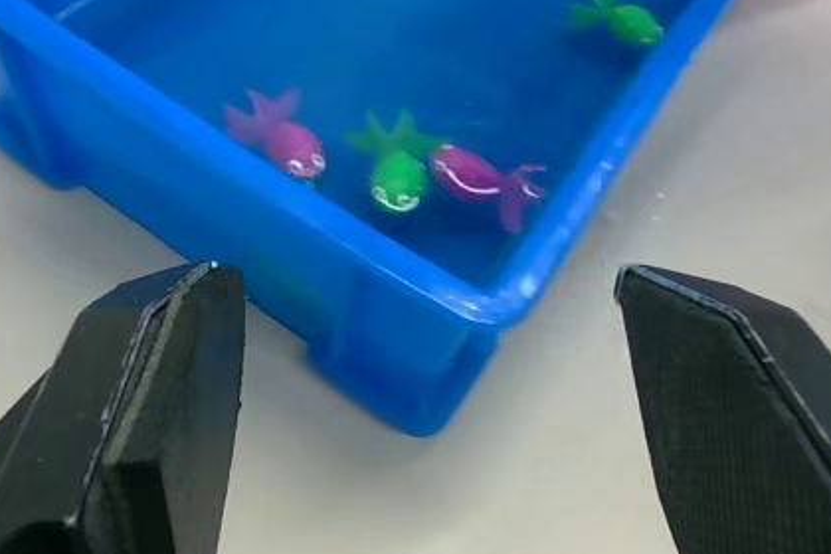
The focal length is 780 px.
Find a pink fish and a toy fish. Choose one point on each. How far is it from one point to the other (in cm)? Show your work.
Pink fish: pixel (461, 173), depth ≈ 25.5 cm
Toy fish: pixel (630, 22), depth ≈ 30.2 cm
Difference across the image ≈ 9.8 cm
Depth difference = 30.2 - 25.5 = 4.7 cm
Straight-line distance = √(difference across the image² + depth difference²) = √(9.8² + 4.7²) = 10.9 cm
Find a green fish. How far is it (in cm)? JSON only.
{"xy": [400, 151], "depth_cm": 26.2}
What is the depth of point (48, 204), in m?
0.255
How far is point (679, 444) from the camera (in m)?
0.080
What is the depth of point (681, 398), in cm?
8.0
